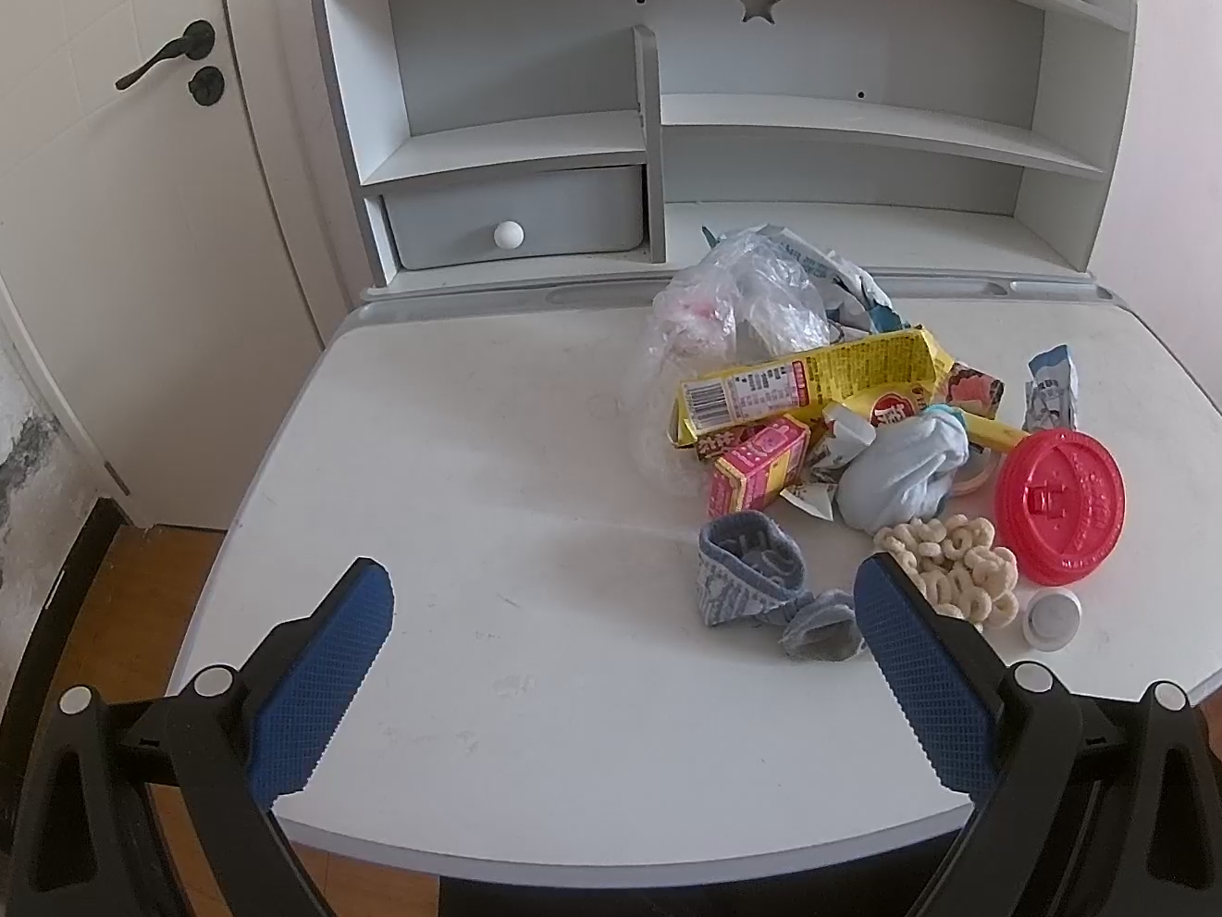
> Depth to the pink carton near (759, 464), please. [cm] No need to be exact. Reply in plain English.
The pink carton near (759, 464) appears at a camera distance of 25 cm.
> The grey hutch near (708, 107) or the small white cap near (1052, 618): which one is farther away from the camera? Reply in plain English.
Depth comparison of the grey hutch near (708, 107) and the small white cap near (1052, 618): the farther is the grey hutch.
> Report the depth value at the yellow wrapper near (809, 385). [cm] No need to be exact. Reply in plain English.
Looking through the camera, the yellow wrapper near (809, 385) is about 26 cm away.
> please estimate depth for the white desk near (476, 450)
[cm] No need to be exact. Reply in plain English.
Along the camera's viewing axis, the white desk near (476, 450) is 32 cm out.
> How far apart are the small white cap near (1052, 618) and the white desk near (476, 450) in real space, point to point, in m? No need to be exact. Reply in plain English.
The actual distance between the small white cap near (1052, 618) and the white desk near (476, 450) is close to 0.32 m.
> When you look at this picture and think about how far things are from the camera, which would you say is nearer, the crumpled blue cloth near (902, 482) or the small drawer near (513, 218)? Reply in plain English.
Measured from the camera, the closer of the crumpled blue cloth near (902, 482) and the small drawer near (513, 218) is the crumpled blue cloth.
